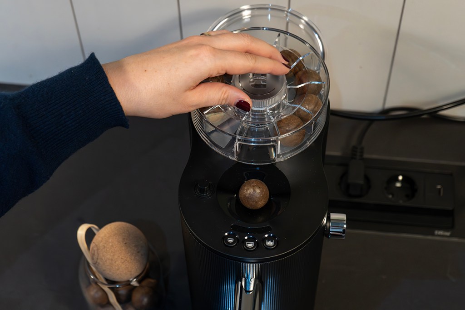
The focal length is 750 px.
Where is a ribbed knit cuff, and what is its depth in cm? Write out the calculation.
Position in the image: (69, 110)
Edges: (30, 138), (109, 83)
Span in pixels = √((109 - 30)² + (138 - 83)²) = 96 px
Real span ≈ 9.3 cm
Depth = focal length × real span / span in pixels = 750 × 9.3 / 96 = 72.7 cm
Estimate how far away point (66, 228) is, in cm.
93.7
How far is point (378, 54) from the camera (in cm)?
96.7
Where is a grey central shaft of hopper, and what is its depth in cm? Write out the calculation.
Position in the image: (262, 89)
Edges: (232, 81), (285, 95)
Span in pixels = √((285 - 232)² + (95 - 81)²) = 55 px
Real span ≈ 5.5 cm
Depth = focal length × real span / span in pixels = 750 × 5.5 / 55 = 75.0 cm
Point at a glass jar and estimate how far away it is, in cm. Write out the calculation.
Position in the image: (125, 290)
Edges: (81, 288), (164, 287)
Span in pixels = √((164 - 81)² + (288 - 287)²) = 83 px
Real span ≈ 9.3 cm
Depth = focal length × real span / span in pixels = 750 × 9.3 / 83 = 84.0 cm
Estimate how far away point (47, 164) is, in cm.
72.7
